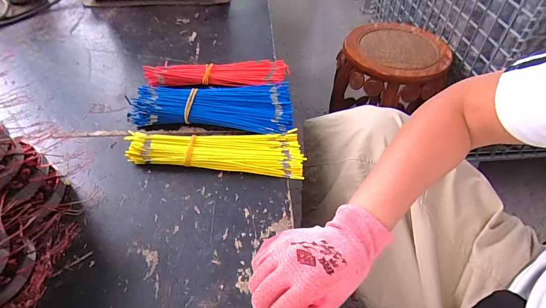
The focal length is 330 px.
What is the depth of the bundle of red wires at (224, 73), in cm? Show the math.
Edges: (145, 77), (289, 71)
Real size ≈ 25.6 cm
Apparent size = √((289 − 145)² + (77 − 71)²) = 144 px
Distance from the camera = focal length × real size / apparent size = 330 × 25.6 / 144 = 58.7 cm
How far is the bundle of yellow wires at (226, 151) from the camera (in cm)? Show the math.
Edges: (124, 153), (304, 155)
Real size ≈ 25.5 cm
Apparent size = √((304 − 124)² + (155 − 153)²) = 180 px
Distance from the camera = focal length × real size / apparent size = 330 × 25.5 / 180 = 46.8 cm
